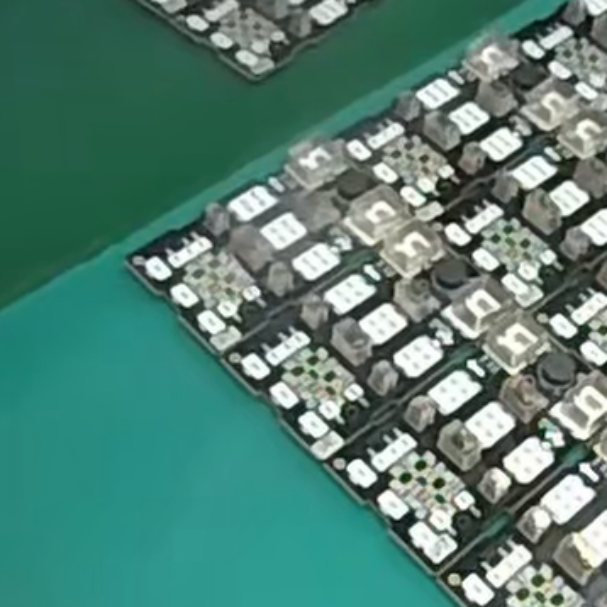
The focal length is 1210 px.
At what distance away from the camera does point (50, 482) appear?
424 mm

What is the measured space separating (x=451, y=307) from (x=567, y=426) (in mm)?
64

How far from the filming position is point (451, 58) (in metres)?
0.536

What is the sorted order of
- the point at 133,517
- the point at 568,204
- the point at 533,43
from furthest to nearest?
1. the point at 533,43
2. the point at 568,204
3. the point at 133,517

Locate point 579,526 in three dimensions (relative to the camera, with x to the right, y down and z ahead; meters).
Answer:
(0.094, 0.076, 0.405)

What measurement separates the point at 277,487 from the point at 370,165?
0.485 feet

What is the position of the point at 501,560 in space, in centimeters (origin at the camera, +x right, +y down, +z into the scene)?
(6.6, 8.6, 39.8)

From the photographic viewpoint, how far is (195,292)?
462 millimetres

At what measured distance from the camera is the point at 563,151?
0.498 meters

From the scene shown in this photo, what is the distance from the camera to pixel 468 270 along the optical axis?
465mm

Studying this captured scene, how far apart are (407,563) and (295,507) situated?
43 mm

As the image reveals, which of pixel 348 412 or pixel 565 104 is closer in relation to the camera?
pixel 348 412

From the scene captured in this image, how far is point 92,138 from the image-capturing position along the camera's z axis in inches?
21.00

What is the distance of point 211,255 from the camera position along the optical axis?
474 mm

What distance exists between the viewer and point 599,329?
44.8cm

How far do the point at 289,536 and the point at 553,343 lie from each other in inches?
4.85

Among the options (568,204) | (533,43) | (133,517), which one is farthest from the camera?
(533,43)

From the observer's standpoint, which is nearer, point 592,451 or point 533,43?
point 592,451

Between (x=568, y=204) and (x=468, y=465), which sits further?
(x=568, y=204)

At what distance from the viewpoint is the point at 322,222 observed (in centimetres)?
48.2

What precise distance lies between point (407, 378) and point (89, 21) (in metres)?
0.243

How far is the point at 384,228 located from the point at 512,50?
112mm

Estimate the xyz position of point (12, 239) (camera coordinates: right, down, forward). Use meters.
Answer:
(-0.114, -0.025, 0.502)
